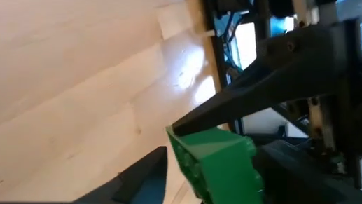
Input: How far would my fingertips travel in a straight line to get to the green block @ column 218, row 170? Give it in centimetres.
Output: 2.3cm.
